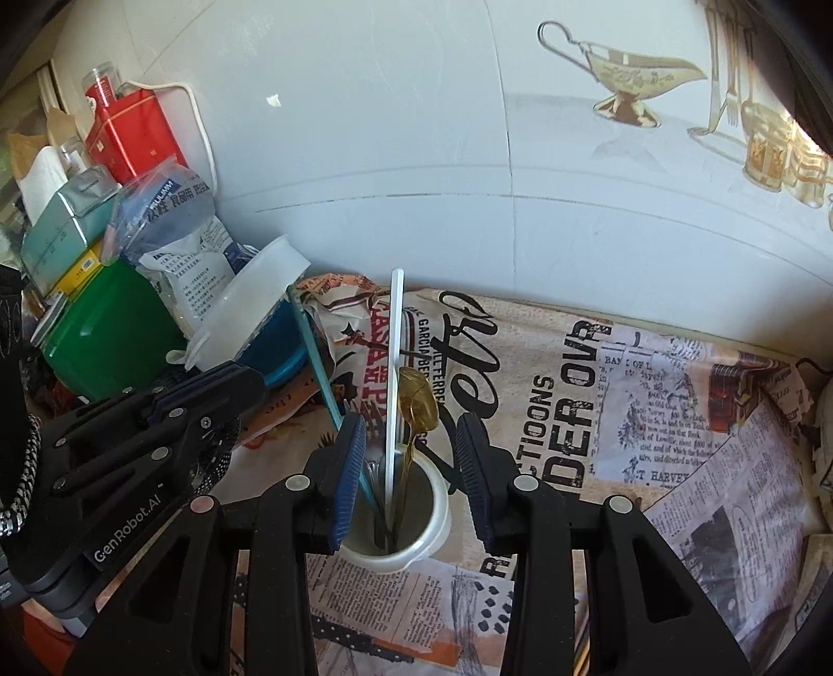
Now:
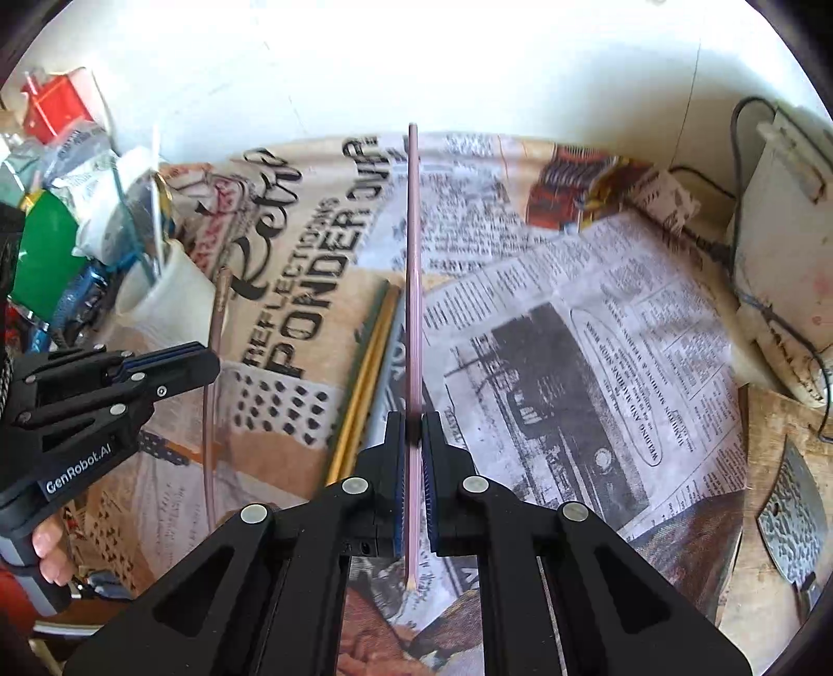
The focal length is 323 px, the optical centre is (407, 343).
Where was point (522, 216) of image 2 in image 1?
[707, 420]
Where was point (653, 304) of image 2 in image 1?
[771, 490]
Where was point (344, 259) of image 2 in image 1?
[580, 466]
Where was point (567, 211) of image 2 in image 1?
[731, 410]
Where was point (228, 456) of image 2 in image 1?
[471, 654]
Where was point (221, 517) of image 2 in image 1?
out of view
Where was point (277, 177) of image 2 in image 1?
[464, 322]
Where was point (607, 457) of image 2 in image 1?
[733, 603]
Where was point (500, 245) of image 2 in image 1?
[695, 453]
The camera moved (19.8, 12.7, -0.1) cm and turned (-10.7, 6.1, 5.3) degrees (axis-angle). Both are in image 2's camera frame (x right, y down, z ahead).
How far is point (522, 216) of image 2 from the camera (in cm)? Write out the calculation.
Match in image 1: (707, 420)
Lens distortion: too large to triangulate
Estimated depth ~ 27.3 cm
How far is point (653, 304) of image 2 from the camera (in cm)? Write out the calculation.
Match in image 1: (771, 490)
Lens distortion: too large to triangulate
Estimated depth ~ 20.9 cm
